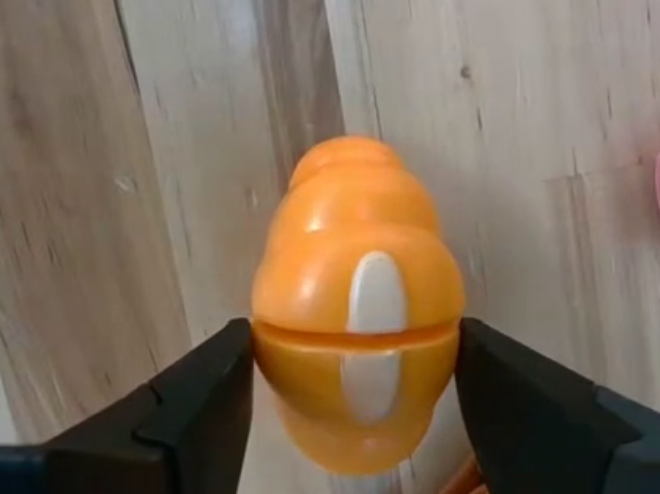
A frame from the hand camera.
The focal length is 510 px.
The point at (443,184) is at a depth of 0.123m.
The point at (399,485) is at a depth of 0.128m.
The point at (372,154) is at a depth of 0.108m.
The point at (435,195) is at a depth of 0.123m.
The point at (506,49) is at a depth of 0.122m.
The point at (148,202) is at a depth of 0.115m.
